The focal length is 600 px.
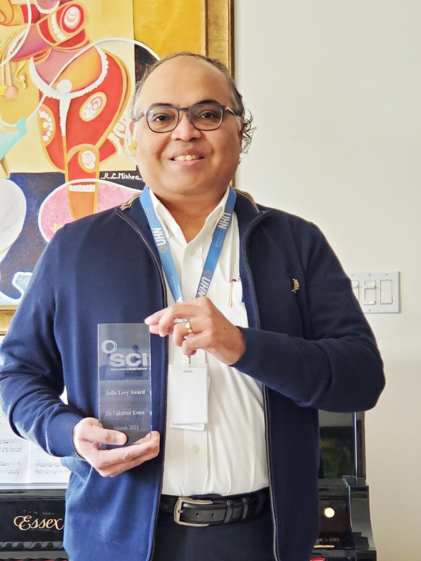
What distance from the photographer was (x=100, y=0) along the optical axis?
2.55m

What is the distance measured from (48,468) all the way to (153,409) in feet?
2.84

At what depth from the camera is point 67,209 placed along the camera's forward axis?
2.56 meters

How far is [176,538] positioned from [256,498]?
0.18m

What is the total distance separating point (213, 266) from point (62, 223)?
1358 millimetres

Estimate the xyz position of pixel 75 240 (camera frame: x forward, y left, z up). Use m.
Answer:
(1.40, 0.31, 0.09)

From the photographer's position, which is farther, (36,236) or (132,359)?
(36,236)

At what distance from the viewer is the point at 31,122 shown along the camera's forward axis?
2.57 m

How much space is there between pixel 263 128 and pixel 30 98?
3.30 feet

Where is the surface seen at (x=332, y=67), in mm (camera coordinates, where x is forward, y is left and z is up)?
(2512, -513, 894)

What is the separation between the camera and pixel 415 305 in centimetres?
246

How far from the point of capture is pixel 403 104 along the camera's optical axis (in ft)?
8.20

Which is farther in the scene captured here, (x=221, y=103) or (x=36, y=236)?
(x=36, y=236)

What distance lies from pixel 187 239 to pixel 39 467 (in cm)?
99

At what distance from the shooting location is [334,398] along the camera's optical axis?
123 cm

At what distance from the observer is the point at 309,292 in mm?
1395

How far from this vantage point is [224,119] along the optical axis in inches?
55.8

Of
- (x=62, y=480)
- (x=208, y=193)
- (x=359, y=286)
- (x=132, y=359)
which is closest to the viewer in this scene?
(x=132, y=359)

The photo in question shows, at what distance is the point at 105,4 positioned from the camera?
2547mm

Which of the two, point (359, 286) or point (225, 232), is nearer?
point (225, 232)

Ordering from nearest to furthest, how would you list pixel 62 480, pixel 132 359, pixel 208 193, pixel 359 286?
pixel 132 359
pixel 208 193
pixel 62 480
pixel 359 286

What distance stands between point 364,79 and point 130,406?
1.91m

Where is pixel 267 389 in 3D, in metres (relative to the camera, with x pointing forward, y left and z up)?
(1.27, -0.12, -0.23)
